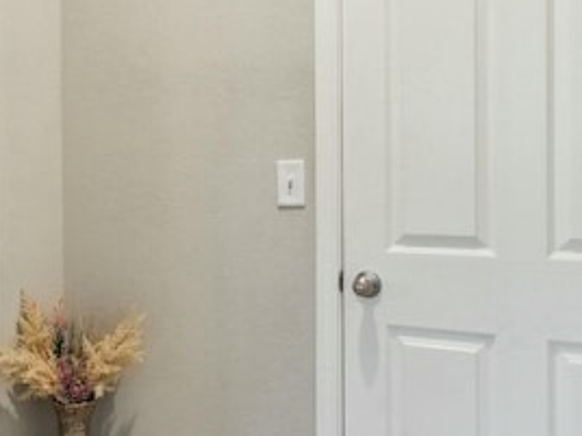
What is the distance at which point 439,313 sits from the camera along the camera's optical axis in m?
1.57

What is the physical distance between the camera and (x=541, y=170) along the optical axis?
4.85 ft

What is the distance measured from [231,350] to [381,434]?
0.43m

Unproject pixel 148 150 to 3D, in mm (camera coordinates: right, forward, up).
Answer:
(-408, 1832, 192)

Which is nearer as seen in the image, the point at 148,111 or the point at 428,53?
the point at 428,53

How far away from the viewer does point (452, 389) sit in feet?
5.16

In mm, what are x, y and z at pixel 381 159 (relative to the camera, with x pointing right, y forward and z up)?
(203, 1594, 141)

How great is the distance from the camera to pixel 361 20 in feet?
5.20

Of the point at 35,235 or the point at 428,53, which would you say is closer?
the point at 428,53

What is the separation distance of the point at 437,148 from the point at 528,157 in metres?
0.19

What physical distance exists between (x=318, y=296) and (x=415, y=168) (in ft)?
1.28

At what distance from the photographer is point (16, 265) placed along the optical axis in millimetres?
1791

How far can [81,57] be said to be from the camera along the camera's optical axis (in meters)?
1.90

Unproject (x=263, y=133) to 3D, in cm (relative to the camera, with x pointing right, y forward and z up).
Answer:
(-8, 171, 22)

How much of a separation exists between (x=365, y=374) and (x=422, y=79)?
706mm

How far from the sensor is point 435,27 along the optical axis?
153cm

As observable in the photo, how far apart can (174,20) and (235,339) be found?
2.90 feet

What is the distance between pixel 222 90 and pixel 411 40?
498mm

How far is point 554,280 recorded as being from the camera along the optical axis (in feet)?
4.87

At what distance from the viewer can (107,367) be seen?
5.67ft
